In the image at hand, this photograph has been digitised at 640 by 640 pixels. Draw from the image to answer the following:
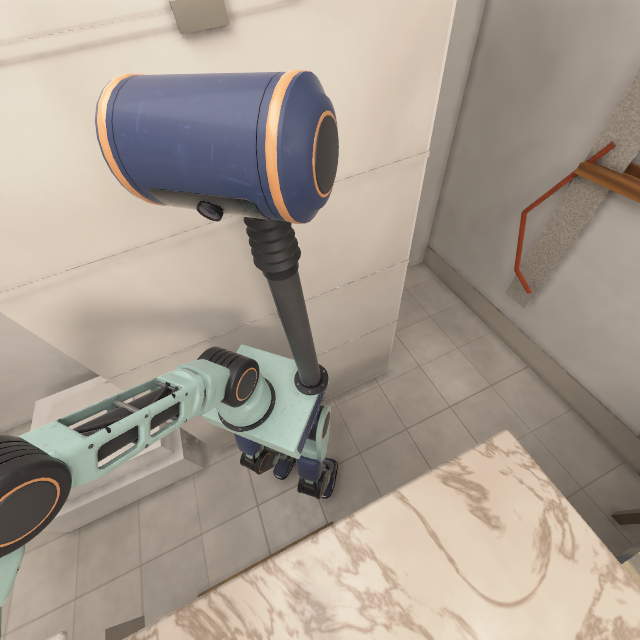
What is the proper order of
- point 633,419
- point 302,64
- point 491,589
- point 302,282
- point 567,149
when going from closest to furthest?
point 302,64 < point 491,589 < point 302,282 < point 567,149 < point 633,419

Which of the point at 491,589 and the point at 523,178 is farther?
the point at 523,178

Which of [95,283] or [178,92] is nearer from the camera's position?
[178,92]

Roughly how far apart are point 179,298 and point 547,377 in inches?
78.59

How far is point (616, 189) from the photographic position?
1058 mm

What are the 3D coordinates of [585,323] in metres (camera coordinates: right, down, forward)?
(1.280, 0.017, 1.416)

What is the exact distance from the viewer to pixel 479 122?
1.523 m

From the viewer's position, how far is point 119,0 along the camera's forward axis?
0.425 m

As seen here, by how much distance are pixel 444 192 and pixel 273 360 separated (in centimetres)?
176.0

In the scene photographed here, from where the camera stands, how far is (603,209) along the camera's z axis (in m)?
1.175

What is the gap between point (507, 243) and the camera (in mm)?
1647

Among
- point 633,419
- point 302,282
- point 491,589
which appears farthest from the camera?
point 633,419

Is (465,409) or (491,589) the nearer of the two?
(491,589)

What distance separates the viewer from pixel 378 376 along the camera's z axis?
6.207 ft

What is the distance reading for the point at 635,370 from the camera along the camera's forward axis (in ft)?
4.240

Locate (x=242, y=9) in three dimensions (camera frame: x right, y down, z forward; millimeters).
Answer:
(-127, -508, 480)

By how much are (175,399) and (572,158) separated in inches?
65.56

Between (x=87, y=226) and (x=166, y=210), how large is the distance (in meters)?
0.158

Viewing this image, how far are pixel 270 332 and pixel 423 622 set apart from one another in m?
0.878

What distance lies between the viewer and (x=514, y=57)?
1260 mm

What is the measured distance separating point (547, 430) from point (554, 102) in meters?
1.570

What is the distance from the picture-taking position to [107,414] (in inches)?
15.72

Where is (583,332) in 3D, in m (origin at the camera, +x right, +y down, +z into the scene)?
(1.294, 0.061, 1.442)
